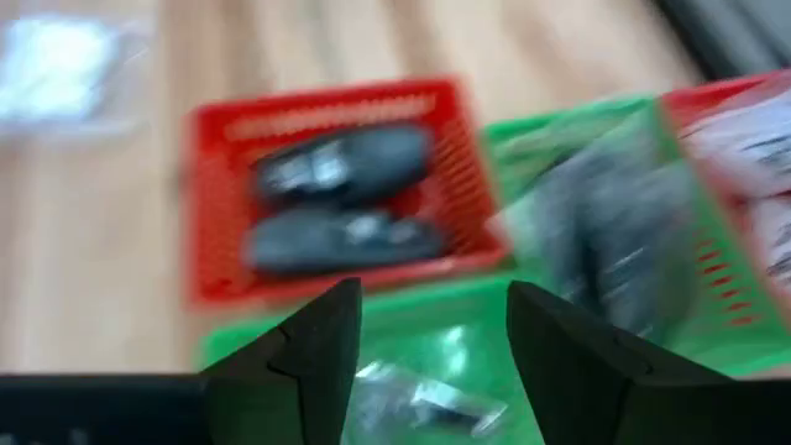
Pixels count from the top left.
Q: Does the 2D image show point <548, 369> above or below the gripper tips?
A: Below.
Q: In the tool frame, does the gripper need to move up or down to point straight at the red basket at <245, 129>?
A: Up.
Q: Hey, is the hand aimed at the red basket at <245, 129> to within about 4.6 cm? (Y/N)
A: N
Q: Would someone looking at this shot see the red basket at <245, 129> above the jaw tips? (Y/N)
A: Y.
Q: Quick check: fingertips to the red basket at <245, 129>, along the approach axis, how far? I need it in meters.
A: 0.142 m forward.
